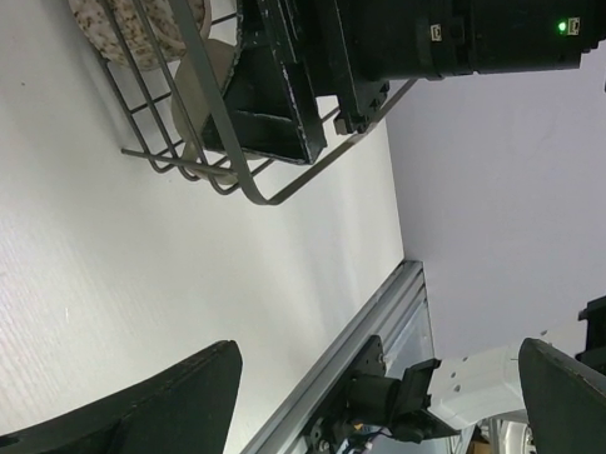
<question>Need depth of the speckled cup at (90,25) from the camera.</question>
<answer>approximately 10.5 inches</answer>
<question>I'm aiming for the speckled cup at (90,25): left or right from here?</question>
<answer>left</answer>
